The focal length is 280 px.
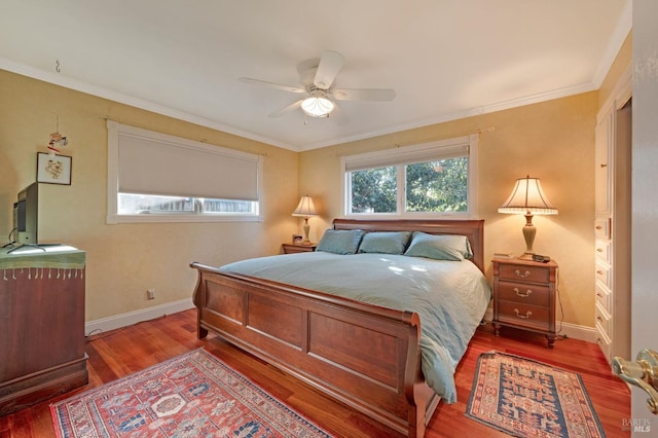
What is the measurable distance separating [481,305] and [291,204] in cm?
333

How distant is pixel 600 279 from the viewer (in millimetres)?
2471

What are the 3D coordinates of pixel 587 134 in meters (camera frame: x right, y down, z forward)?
(2.50, -0.82, 2.70)

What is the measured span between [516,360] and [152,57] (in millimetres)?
3902

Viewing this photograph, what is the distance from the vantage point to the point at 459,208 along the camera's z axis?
3.49 metres

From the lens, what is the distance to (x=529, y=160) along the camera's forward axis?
298cm

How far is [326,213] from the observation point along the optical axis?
468 centimetres

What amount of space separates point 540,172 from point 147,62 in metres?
3.87

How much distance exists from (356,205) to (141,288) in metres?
3.01

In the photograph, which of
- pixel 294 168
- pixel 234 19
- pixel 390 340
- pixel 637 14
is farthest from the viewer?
pixel 294 168

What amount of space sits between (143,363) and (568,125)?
444 cm

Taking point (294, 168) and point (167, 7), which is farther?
point (294, 168)

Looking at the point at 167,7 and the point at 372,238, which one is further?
the point at 372,238

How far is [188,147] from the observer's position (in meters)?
3.52

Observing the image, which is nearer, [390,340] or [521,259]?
[390,340]

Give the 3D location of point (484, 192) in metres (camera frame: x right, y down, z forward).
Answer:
(1.81, -0.30, 3.25)

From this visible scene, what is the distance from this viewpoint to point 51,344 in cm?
192

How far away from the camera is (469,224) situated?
3287mm

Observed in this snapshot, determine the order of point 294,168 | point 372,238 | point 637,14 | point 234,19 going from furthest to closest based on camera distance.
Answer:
point 294,168 > point 372,238 > point 234,19 > point 637,14

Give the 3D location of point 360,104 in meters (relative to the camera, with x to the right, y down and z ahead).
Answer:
(0.36, -1.31, 3.19)

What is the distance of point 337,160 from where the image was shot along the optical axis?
14.9ft

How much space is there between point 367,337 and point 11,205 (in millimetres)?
3115

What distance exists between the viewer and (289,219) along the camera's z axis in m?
4.93
